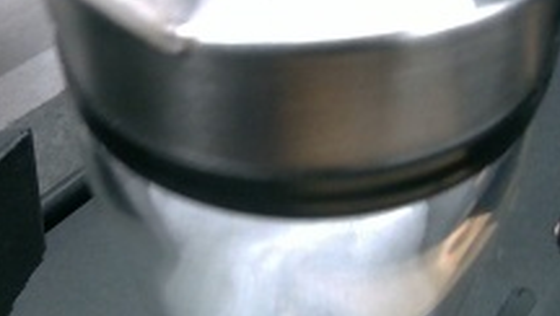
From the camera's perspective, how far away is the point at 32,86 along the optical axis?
169.8 centimetres

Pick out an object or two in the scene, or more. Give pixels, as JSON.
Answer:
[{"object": "steel-lidded glass jar", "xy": [302, 99]}]

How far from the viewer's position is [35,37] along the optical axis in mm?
1830

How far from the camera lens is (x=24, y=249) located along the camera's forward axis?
8.8cm

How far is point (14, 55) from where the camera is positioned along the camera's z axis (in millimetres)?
1773

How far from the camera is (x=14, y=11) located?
1.927m
